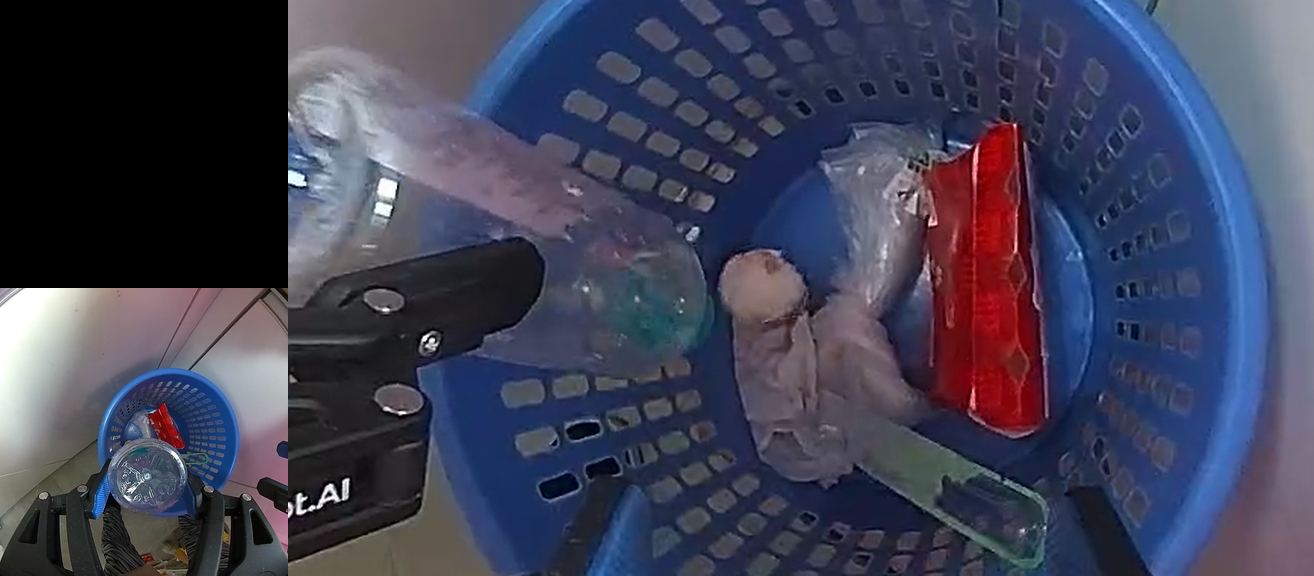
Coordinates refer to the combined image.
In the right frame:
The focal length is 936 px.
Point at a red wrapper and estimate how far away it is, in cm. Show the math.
Location: (988, 289)
Edge pixels: (968, 146), (988, 428)
Size in pixels = √((988 - 968)² + (428 - 146)²) = 283 px
Physical size ≈ 12.9 cm
Distance = focal length · physical size / size in pixels = 936 · 12.9 / 283 = 42.7 cm
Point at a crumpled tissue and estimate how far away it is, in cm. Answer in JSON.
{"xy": [793, 356], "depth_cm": 44.3}
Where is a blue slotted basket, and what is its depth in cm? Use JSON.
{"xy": [1148, 50], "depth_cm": 22.9}
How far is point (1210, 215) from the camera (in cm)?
23.3
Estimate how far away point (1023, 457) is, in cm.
43.5
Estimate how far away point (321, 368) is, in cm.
11.4
